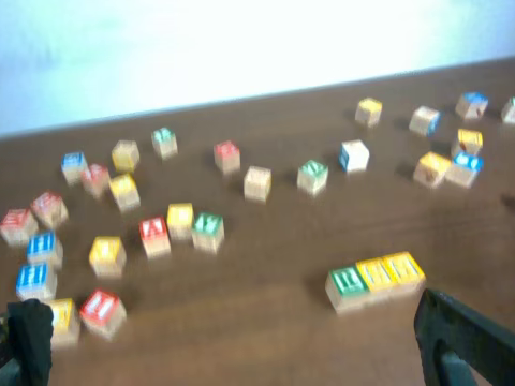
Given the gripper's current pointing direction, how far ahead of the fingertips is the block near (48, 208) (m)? Still 0.330 metres.
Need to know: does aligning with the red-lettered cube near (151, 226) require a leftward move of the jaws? Yes
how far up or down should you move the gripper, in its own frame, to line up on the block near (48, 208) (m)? The up/down move of the end effector in its own frame that lines it up with the block near (48, 208) is 0.146 metres down.
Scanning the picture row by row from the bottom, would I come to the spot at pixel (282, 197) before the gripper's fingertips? No.
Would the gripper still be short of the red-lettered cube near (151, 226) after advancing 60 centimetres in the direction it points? No
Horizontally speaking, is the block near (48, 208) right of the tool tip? No
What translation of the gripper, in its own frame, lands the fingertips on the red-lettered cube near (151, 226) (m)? Go 0.085 metres to the left, 0.148 metres down and 0.288 metres forward.
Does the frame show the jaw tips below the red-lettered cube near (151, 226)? Yes.
